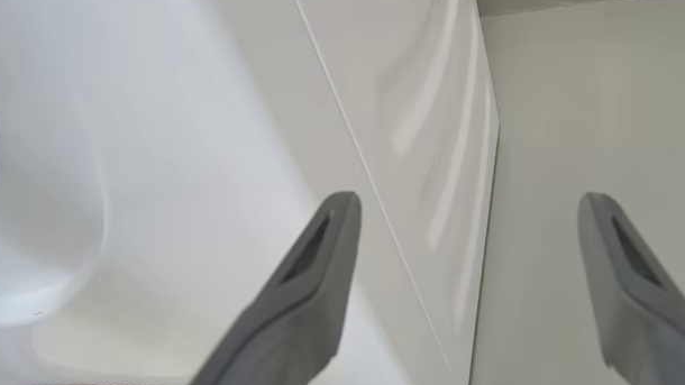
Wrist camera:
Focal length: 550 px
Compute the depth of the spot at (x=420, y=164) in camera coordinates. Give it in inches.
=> Approximately 15.0in.
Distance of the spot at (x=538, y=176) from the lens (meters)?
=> About 0.639m.
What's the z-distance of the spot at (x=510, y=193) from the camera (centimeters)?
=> About 63.5cm.
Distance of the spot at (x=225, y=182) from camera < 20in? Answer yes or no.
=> Yes
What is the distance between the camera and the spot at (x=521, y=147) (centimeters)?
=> Estimated at 67.9cm.
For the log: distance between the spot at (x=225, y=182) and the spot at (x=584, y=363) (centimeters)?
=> Best guess: 37.9cm.
